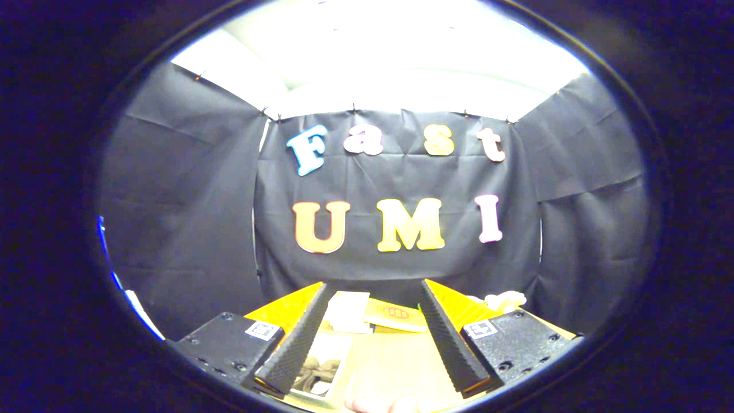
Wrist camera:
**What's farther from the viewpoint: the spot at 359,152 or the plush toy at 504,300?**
the spot at 359,152

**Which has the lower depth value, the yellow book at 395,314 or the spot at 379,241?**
the yellow book at 395,314

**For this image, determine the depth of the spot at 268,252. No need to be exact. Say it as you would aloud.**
one hundred four centimetres

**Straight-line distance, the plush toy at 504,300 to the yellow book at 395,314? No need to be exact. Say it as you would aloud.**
fifty centimetres

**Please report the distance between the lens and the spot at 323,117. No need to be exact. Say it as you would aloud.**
one hundred twenty centimetres

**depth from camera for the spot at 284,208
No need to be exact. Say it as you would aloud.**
one hundred nine centimetres

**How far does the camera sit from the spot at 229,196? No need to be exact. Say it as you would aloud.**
eighty-seven centimetres

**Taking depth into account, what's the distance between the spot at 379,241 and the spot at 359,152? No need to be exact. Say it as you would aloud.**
sixty-three centimetres

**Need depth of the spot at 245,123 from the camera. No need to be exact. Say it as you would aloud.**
ninety-six centimetres

